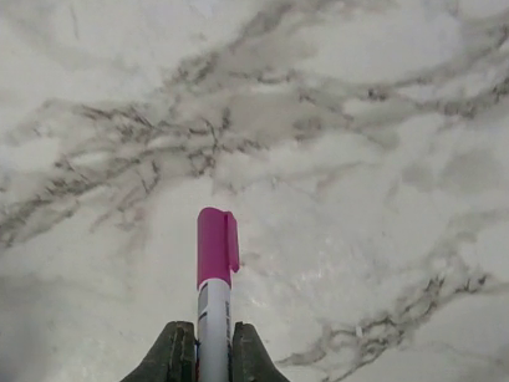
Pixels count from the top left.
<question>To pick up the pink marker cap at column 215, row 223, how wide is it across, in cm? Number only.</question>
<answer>1.3</answer>
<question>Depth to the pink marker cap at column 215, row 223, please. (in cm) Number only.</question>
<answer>17.7</answer>
